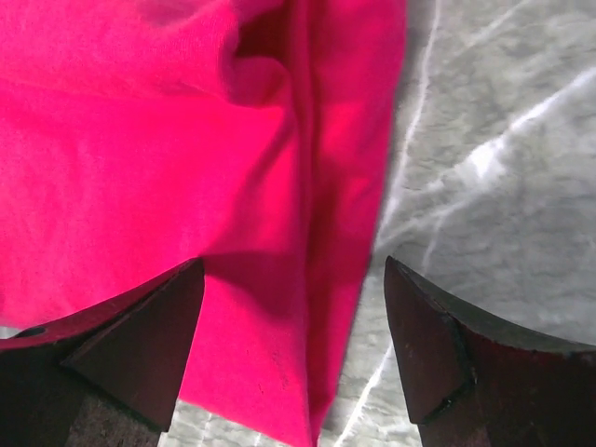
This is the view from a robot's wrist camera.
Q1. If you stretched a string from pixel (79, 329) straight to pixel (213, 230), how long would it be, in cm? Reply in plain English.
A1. Straight-line distance, pixel (79, 329) to pixel (213, 230): 7.1 centimeters.

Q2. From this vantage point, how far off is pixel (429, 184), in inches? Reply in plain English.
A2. The estimated depth of pixel (429, 184) from the camera is 5.3 inches.

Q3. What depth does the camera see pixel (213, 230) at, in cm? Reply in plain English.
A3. Pixel (213, 230) sits 14.4 centimeters from the camera.

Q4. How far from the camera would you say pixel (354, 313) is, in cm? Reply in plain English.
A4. Seen from the camera, pixel (354, 313) lies at a depth of 16.4 centimeters.

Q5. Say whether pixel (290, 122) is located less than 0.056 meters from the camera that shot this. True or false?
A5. false

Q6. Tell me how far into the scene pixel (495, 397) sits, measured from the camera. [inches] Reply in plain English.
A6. Along the camera's viewing axis, pixel (495, 397) is 2.4 inches out.

